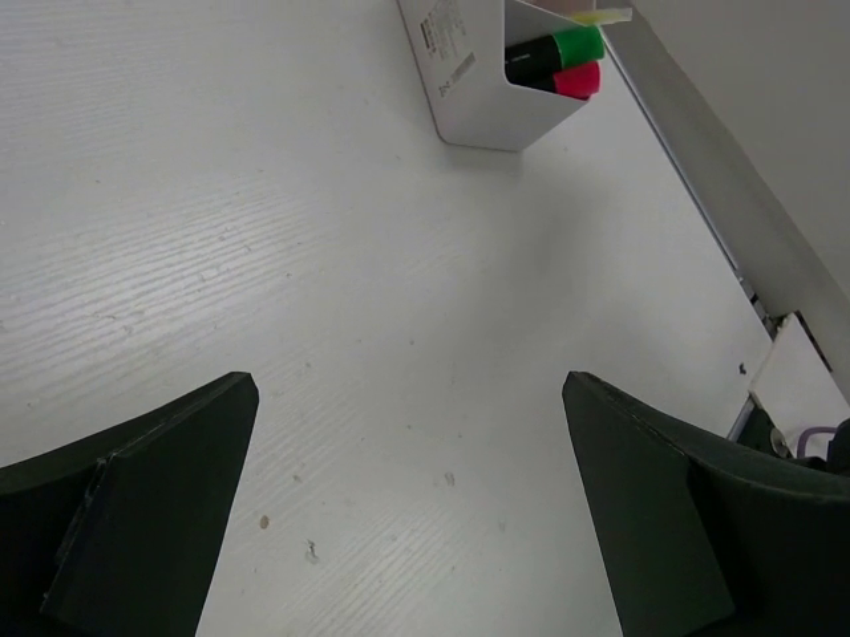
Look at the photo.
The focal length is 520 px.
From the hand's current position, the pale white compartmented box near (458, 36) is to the right.
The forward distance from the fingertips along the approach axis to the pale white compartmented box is 0.29 metres.
